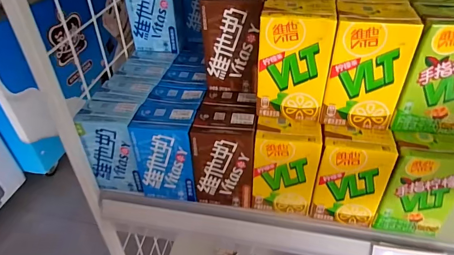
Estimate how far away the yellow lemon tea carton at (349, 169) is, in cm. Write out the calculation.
Edges: (362, 128), (347, 224)
Real span ≈ 10.0 cm
Apparent span = √((362 - 347)² + (224 - 128)²) = 97 px
Focal length ≈ 330 px
Depth = focal length · real span / apparent span = 330 · 10.0 / 97 = 34.0 cm
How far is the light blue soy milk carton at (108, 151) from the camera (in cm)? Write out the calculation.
Edges: (110, 102), (110, 189)
Real span ≈ 10.2 cm
Apparent span = 189 - 102 = 87 px
Depth = focal length · real span / apparent span = 330 · 10.2 / 87 = 38.7 cm
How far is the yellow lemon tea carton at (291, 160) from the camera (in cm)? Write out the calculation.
Edges: (287, 119), (287, 213)
Real span ≈ 10.1 cm
Apparent span = 213 - 119 = 94 px
Depth = focal length · real span / apparent span = 330 · 10.1 / 94 = 35.5 cm
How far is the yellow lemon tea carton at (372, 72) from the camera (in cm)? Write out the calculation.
Edges: (371, 0), (371, 128)
Real span ≈ 12.1 cm
Apparent span = 128 - 0 = 128 px
Depth = focal length · real span / apparent span = 330 · 12.1 / 128 = 31.2 cm
